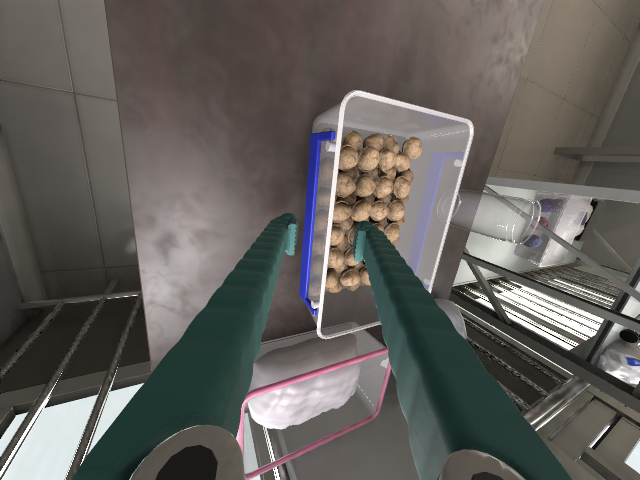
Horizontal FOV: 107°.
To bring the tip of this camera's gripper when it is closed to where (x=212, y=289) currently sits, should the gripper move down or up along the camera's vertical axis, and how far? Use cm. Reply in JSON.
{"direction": "down", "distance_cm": 8.3}

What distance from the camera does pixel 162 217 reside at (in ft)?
1.02

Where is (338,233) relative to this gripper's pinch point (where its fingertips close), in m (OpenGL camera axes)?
(0.023, 0.006, -0.082)

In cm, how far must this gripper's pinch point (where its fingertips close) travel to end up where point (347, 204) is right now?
10.5

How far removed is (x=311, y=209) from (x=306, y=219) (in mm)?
23

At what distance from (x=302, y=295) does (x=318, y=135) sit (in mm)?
238

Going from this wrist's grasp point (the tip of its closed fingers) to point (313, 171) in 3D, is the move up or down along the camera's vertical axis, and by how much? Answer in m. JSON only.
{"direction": "up", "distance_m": 0.087}

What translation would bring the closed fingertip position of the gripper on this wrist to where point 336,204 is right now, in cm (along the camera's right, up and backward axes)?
(1.9, 5.1, -7.1)

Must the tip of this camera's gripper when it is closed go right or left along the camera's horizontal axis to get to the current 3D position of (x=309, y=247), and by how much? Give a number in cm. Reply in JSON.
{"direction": "left", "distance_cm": 2.3}

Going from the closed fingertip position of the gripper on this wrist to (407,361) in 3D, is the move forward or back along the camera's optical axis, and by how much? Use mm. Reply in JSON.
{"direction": "back", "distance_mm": 213}

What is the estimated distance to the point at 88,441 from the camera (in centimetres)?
43.4

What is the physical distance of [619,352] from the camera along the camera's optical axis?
0.66 m

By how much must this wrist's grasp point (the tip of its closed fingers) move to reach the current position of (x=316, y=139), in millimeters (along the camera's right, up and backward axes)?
(-12, 124, -1)

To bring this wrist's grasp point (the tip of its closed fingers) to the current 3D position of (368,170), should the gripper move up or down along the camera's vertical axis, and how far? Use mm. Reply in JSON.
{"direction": "up", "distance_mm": 108}

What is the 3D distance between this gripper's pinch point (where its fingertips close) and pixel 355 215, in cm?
10.6

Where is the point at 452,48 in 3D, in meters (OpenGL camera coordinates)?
(0.237, 0.343, -0.424)

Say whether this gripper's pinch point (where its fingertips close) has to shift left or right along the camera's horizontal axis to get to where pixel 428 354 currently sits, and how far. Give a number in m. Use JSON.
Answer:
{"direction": "right", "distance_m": 0.030}

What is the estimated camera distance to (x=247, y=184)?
345 mm

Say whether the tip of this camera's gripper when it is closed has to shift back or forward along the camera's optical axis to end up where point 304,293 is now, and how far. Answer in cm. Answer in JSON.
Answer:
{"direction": "forward", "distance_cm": 7.1}
